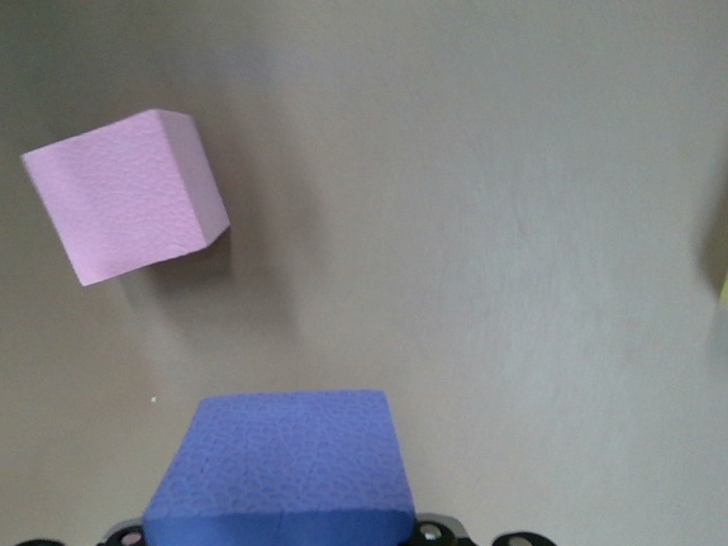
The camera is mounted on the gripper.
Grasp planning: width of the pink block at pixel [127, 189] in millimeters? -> 77
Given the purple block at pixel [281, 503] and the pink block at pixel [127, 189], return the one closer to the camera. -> purple block
